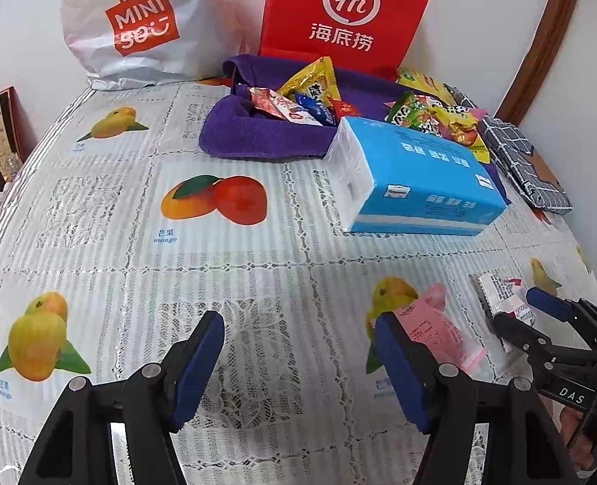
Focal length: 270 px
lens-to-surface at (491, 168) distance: 28 cm
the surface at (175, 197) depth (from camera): 20 cm
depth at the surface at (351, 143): 19 cm
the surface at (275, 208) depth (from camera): 21 cm
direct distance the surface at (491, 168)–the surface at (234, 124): 31 cm
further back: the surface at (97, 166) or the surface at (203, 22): the surface at (203, 22)
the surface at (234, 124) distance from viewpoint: 21 cm
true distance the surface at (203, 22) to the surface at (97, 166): 22 cm
